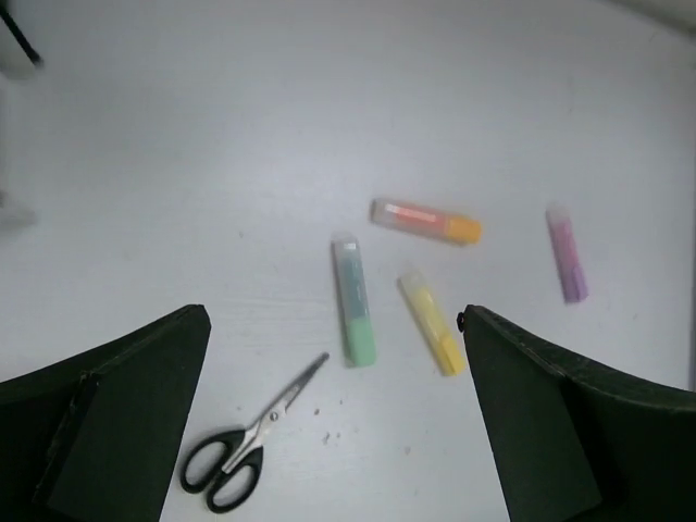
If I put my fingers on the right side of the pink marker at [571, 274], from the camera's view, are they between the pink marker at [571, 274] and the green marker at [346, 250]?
no
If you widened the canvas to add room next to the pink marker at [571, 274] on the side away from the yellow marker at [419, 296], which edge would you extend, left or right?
right
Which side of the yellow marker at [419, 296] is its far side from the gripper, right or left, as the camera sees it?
right
